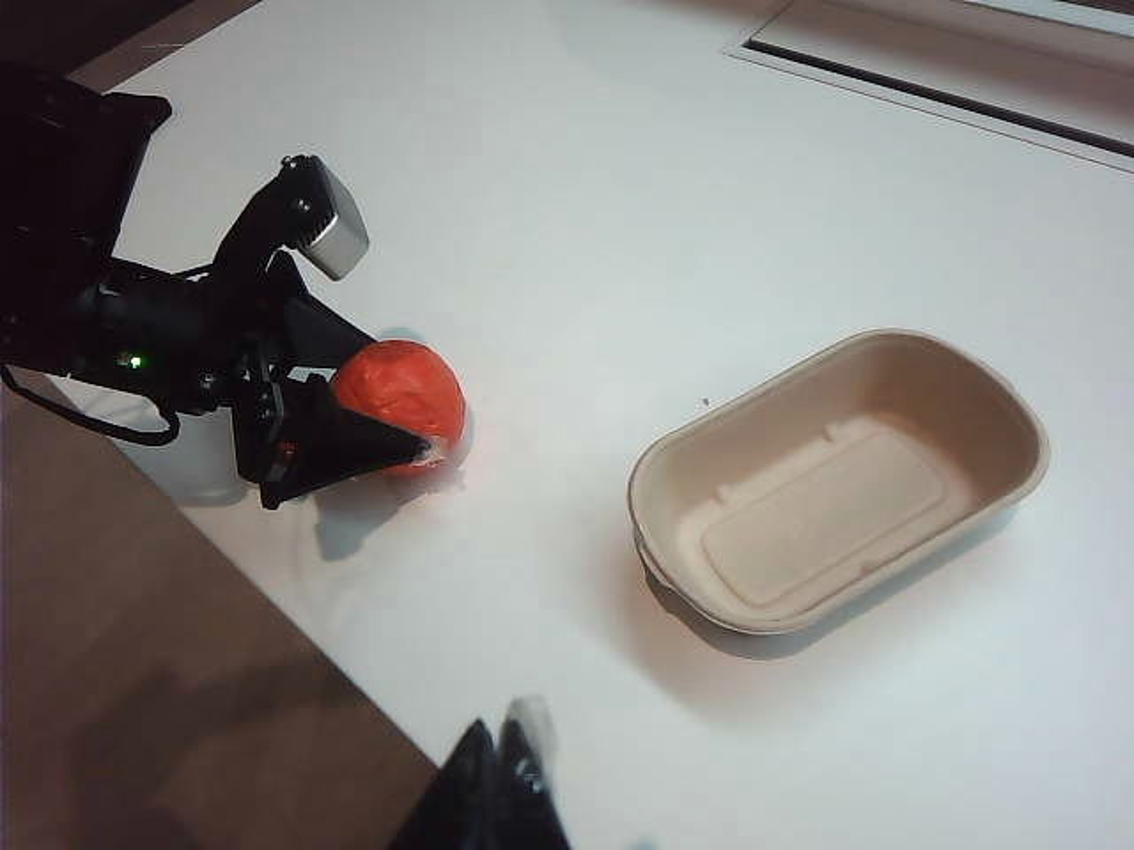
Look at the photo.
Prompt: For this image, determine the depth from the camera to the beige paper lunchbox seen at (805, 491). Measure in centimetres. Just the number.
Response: 41.7

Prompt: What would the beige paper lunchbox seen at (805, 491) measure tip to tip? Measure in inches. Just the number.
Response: 7.6

